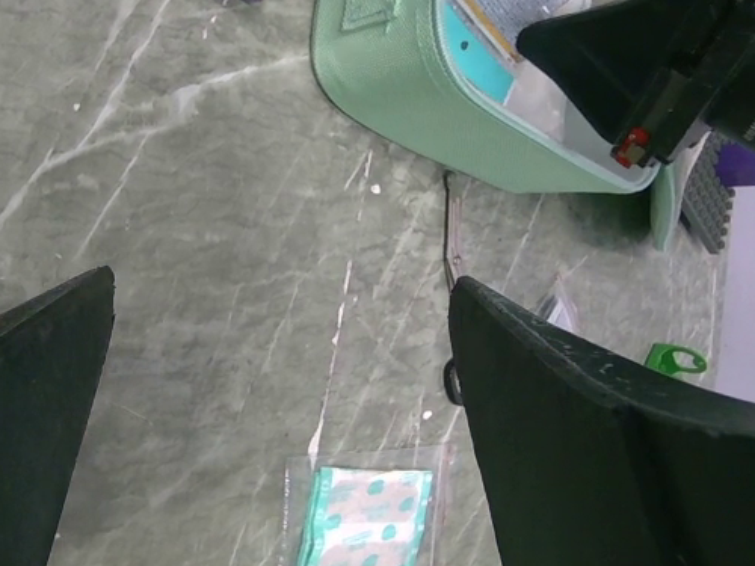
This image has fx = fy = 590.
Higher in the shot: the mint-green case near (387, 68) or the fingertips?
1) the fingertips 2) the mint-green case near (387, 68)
2)

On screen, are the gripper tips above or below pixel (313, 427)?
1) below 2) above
2)

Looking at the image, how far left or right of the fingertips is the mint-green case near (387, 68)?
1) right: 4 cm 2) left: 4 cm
1)

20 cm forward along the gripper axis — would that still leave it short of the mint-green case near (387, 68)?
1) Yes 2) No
2)

